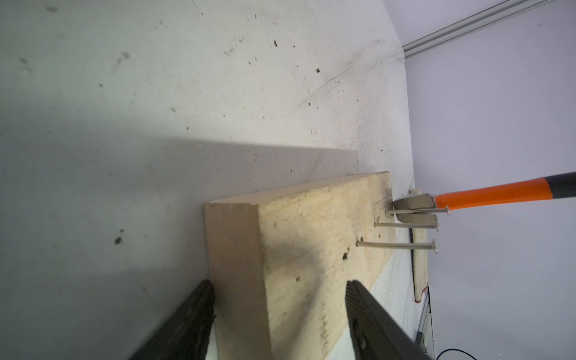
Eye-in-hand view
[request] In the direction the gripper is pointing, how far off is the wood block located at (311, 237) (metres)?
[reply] Something like 0.013 metres.
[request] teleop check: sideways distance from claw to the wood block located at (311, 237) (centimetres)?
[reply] Something like 1.4 centimetres to the right.
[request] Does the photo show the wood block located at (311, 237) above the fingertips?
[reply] Yes.
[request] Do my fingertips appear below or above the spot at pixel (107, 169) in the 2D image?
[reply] The fingertips appear below the spot at pixel (107, 169) in the 2D image.
